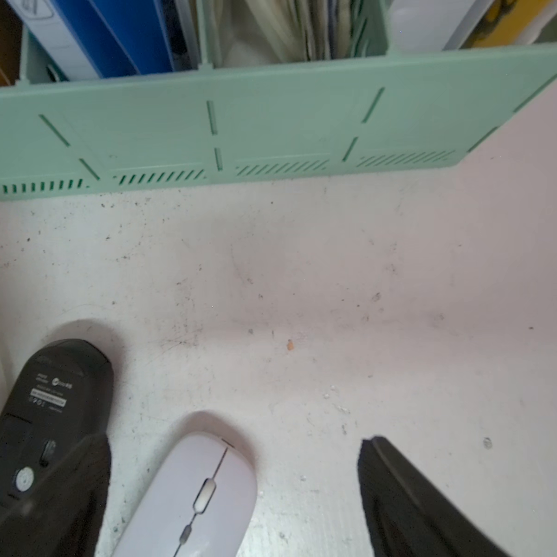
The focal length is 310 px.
Which side of the black mouse near (x=56, y=409), left or right, should a spoon go if it must sit between the black mouse near (x=56, y=409) and the white mouse near (x=192, y=517) in the picture? Answer: right
Sliding the mint-green file organizer near (x=378, y=111) straight sideways out of the frame, which way is the shorter trip, left or right? Answer: right
If the white mouse near (x=192, y=517) rolls and bumps the black mouse near (x=56, y=409), does the black mouse near (x=56, y=409) get pushed left or right as the camera sees it? Answer: left
To drag a selection box from the center of the black mouse near (x=56, y=409) to the center of the white mouse near (x=192, y=517) in top-origin pixel coordinates, would the y displacement be positive or negative? Answer: positive
Would the mint-green file organizer near (x=378, y=111) have to move rightward in the picture to reach its centre? Answer: no
